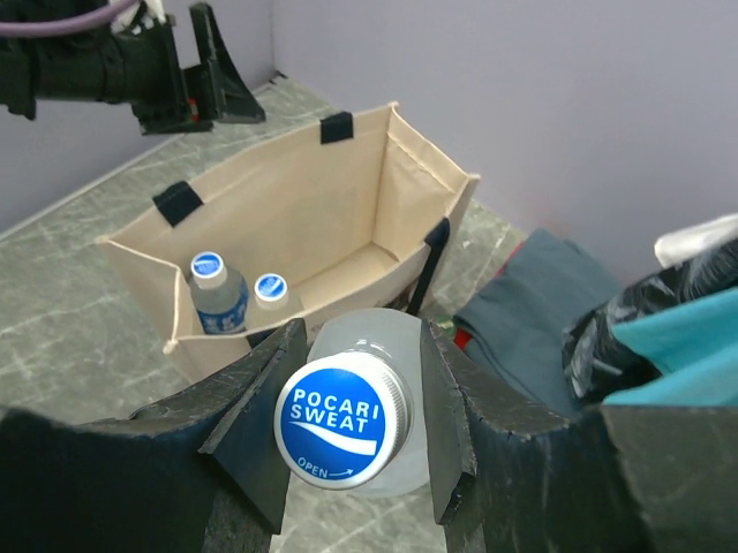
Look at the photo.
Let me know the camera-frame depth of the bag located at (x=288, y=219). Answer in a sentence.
Seen from the camera, the bag located at (x=288, y=219) lies at a depth of 558 millimetres.
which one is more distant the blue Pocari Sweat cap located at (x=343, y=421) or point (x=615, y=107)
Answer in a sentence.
Of the blue Pocari Sweat cap located at (x=343, y=421) and point (x=615, y=107), the one sitting further away is point (x=615, y=107).
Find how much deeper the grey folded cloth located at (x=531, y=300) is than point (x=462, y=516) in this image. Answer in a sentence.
Subtracting the depth of point (x=462, y=516) from that of the grey folded cloth located at (x=531, y=300) gives 545 millimetres.
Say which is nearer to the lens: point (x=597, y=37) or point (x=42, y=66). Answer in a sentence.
Of point (x=597, y=37) and point (x=42, y=66), the lower depth value goes to point (x=42, y=66).
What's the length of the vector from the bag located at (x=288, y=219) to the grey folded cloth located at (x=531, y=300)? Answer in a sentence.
The Euclidean distance from the bag located at (x=288, y=219) to the grey folded cloth located at (x=531, y=300) measures 345 millimetres.
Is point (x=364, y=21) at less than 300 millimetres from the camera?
Nope.
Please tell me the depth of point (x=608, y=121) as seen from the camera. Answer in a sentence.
The distance from the camera to point (x=608, y=121) is 578 millimetres.
